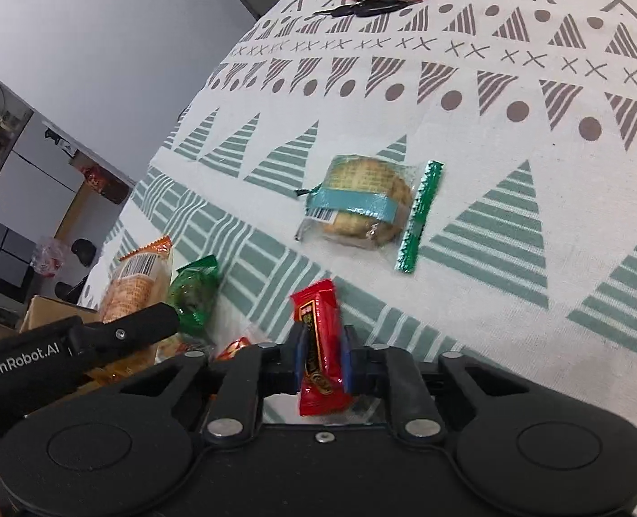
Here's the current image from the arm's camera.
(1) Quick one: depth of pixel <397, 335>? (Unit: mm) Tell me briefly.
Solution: That's 154mm.
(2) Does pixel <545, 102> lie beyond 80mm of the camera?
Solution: Yes
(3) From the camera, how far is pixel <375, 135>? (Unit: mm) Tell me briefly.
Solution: The depth is 215mm.
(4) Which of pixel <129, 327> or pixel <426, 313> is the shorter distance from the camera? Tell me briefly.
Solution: Pixel <129, 327> is the nearer one.
